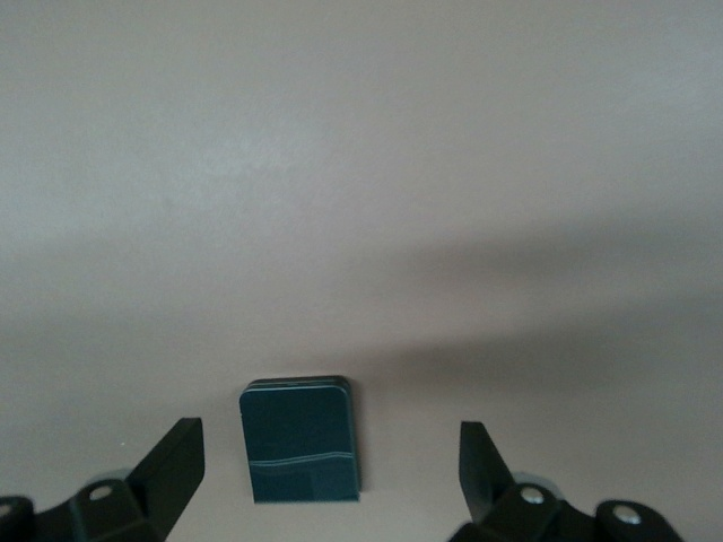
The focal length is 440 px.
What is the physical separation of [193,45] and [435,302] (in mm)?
218

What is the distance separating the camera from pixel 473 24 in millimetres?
250

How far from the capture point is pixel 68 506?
0.335ft

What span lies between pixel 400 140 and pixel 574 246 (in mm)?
123

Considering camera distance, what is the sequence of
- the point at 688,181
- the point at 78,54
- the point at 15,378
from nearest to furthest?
1. the point at 688,181
2. the point at 78,54
3. the point at 15,378

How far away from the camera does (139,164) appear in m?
0.28

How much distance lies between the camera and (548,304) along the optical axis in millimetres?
269

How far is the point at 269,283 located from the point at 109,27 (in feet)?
0.62

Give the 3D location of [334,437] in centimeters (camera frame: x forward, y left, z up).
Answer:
(28.0, 1.9, -10.6)

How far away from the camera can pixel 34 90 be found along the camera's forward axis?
0.916ft

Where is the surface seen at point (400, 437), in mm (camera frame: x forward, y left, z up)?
(290, -24, -110)

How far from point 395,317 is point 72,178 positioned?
231 millimetres

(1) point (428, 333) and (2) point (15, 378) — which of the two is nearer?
(1) point (428, 333)

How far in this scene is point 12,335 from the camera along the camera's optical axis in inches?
12.01

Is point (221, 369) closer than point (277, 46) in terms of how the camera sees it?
No

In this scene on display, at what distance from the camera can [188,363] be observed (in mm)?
296

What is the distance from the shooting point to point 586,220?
26.0cm

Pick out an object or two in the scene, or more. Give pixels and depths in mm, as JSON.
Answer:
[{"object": "phone", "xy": [302, 442], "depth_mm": 282}]
